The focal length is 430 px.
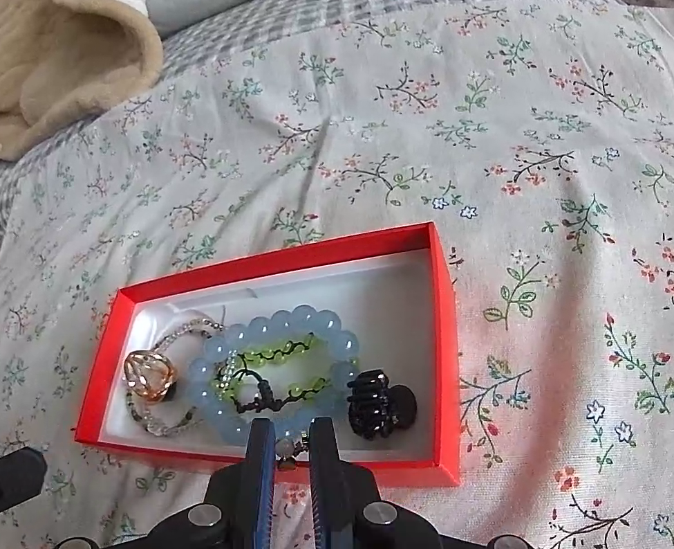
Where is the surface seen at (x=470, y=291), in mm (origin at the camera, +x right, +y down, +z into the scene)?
(66, 7, 203)

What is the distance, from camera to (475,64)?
0.316 meters

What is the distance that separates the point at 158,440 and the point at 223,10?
70.2 cm

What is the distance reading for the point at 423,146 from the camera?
0.938ft

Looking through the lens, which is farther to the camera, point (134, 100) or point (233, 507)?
point (134, 100)

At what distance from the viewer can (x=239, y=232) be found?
28.9cm

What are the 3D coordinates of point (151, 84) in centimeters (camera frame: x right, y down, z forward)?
(-21.5, -23.6, 44.3)

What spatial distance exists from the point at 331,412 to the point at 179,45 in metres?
0.623

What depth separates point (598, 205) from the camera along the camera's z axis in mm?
200

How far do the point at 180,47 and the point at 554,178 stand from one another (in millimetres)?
555

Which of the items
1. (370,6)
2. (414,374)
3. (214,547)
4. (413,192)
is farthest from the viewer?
(370,6)

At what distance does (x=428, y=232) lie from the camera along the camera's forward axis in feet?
0.536

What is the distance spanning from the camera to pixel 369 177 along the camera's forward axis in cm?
27.4

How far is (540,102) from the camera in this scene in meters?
0.293

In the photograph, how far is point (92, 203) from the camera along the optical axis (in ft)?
1.486

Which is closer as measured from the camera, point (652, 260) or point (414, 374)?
point (414, 374)

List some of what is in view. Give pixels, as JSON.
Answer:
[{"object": "pale blue bead bracelet", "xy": [279, 369]}, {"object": "gold wire ring", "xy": [148, 374]}, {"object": "thin beaded strand", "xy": [169, 410]}]

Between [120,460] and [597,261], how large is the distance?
29.1cm
